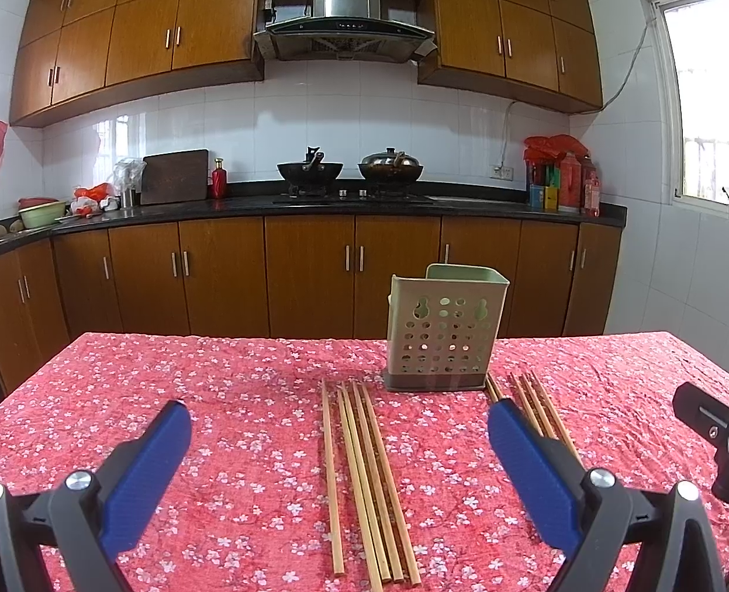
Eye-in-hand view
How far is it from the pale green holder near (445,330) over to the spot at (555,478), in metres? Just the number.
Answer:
0.318
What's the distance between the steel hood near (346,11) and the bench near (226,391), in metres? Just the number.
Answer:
1.773
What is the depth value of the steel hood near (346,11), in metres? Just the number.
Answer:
1.340
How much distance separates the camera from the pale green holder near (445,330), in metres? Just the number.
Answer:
0.385
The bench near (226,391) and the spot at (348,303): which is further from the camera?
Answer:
spot at (348,303)
